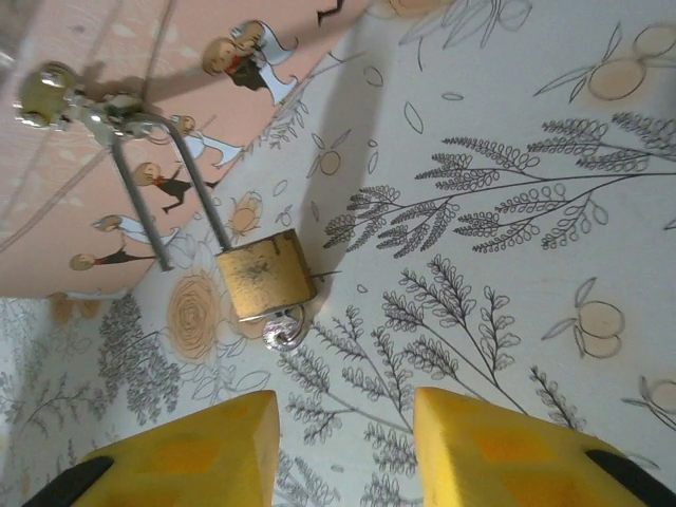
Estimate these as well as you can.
Measured point to point, the padlock at (264, 277) and the key at (283, 333) are 2.3 cm apart.
Looking through the camera, the key at (283, 333) is about 15.1 cm away.
The distance of the point at (206, 106) from the point at (339, 296) is about 8.6 cm.
The padlock at (264, 277) lies at roughly 14.2 cm from the camera.
Between the point at (365, 476) and the point at (206, 106), the more distant from the lens is the point at (206, 106).
